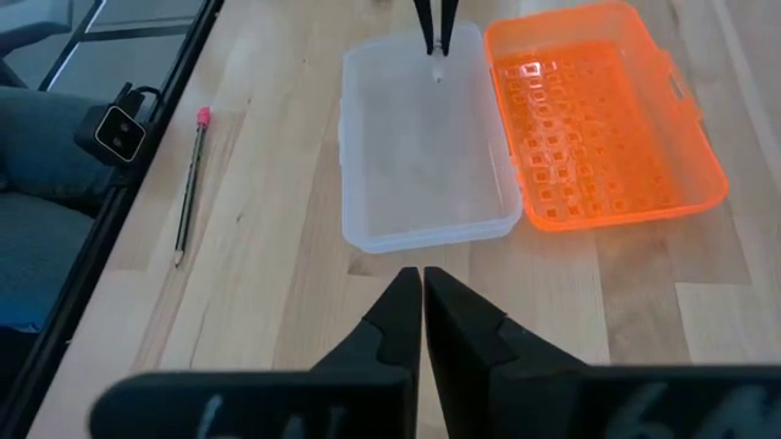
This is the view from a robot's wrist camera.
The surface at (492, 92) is 2 cm above the work surface.
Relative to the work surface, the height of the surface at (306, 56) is 0 cm.
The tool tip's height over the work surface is 19 cm.
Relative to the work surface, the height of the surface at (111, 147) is 4 cm.
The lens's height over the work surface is 30 cm.
